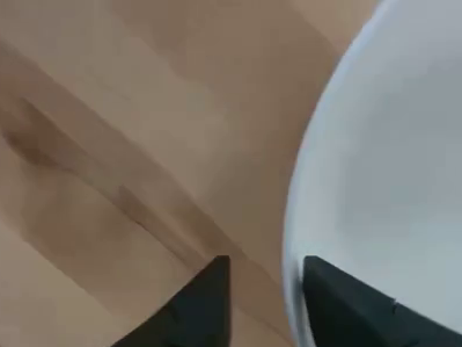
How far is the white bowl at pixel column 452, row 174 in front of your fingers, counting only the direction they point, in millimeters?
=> 35
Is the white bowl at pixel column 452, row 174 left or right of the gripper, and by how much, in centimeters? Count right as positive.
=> +6.5
